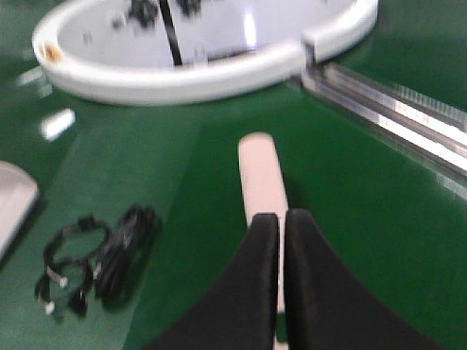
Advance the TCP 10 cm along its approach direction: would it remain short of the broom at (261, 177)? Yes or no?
yes
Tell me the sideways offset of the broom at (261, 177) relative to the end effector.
left 0.5 in
